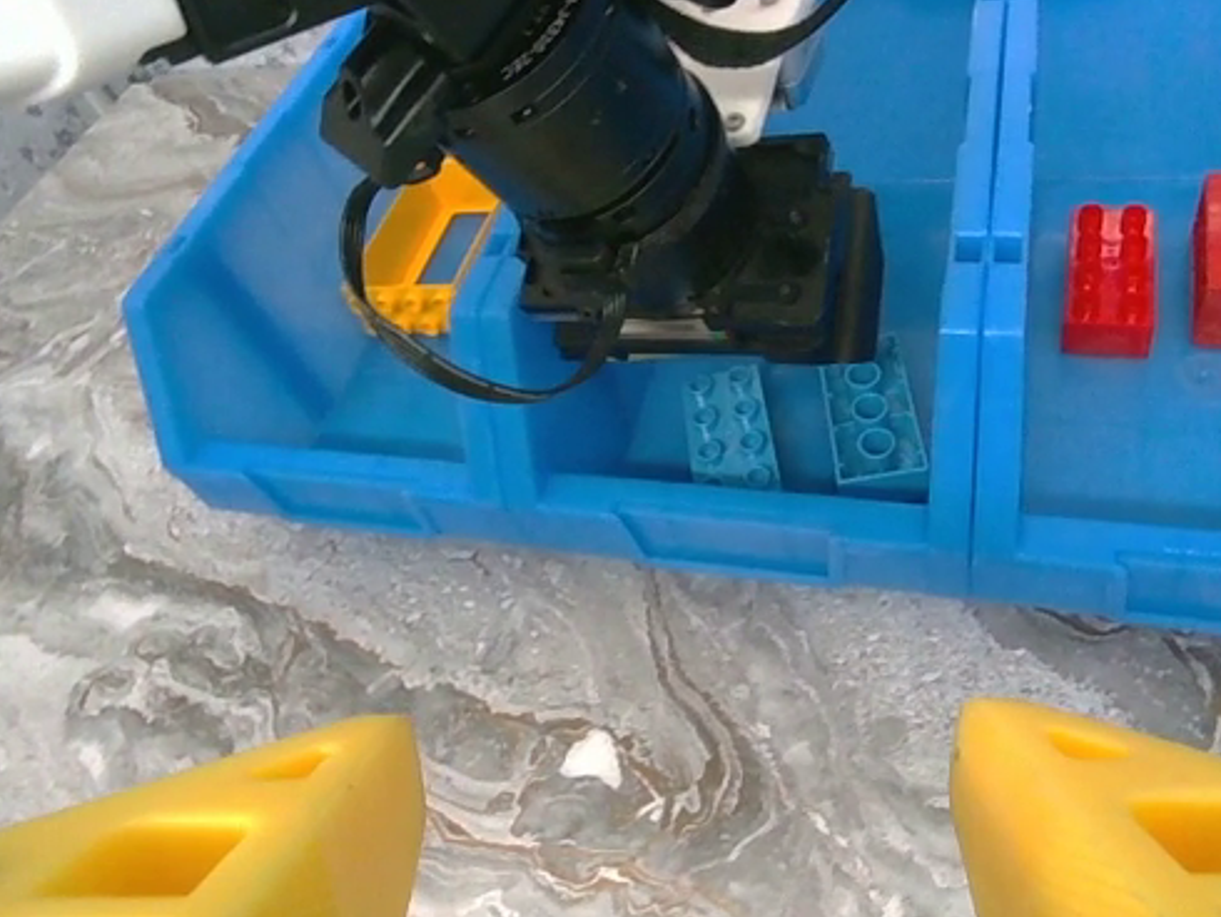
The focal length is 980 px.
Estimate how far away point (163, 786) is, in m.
0.07
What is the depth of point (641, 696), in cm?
33.5
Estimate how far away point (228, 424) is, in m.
0.39
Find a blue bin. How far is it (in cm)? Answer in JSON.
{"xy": [721, 534], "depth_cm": 31.2}
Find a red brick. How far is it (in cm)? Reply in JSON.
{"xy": [1112, 277], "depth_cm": 37.1}
